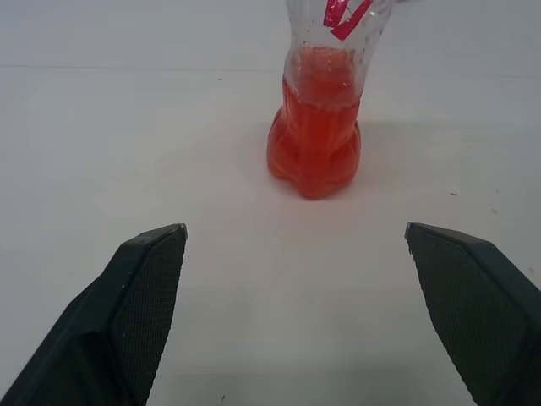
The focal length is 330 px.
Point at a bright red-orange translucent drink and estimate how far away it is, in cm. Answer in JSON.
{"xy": [314, 137], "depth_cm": 17.7}
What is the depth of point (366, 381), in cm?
10.9
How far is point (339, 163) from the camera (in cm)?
19.1
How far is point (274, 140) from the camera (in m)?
0.199
